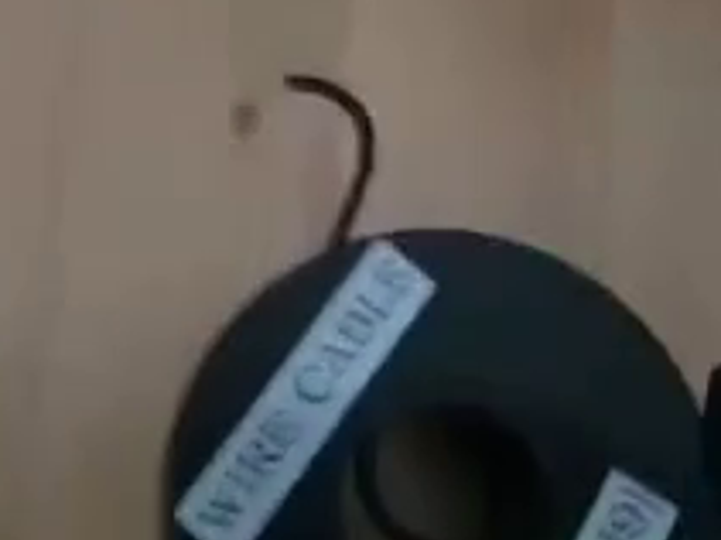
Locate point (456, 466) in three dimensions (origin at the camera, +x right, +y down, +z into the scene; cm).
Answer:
(1.1, 2.4, 13.8)

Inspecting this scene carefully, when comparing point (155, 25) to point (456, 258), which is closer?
point (456, 258)

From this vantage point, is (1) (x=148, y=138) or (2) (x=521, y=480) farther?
(1) (x=148, y=138)

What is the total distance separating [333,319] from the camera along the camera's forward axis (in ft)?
0.45

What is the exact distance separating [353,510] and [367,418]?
0.036 ft

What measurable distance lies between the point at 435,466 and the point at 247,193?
0.06 meters

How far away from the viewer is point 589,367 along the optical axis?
5.49 inches

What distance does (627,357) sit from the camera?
0.460 feet

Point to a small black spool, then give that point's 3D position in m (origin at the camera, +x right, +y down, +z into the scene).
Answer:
(452,517), at (0.011, 0.030, 0.137)

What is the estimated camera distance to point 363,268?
5.48 inches

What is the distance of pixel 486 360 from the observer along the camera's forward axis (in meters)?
0.14

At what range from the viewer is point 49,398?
16.3cm

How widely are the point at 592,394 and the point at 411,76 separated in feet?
0.21

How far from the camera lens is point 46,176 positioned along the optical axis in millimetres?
169

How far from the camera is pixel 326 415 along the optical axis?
13.4cm

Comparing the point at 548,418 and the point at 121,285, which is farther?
the point at 121,285

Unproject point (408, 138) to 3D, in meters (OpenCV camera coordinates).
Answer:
(0.007, -0.021, 0.177)
